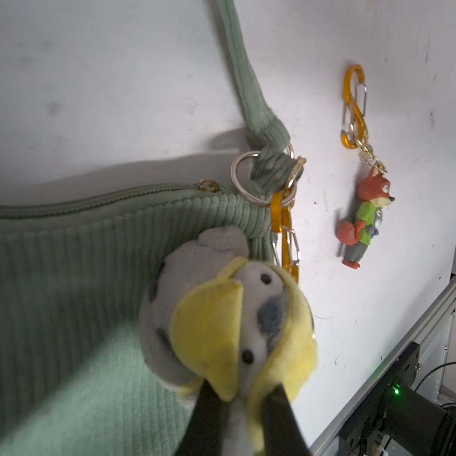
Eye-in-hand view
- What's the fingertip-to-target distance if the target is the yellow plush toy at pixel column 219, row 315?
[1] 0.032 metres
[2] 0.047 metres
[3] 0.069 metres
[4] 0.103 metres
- 1
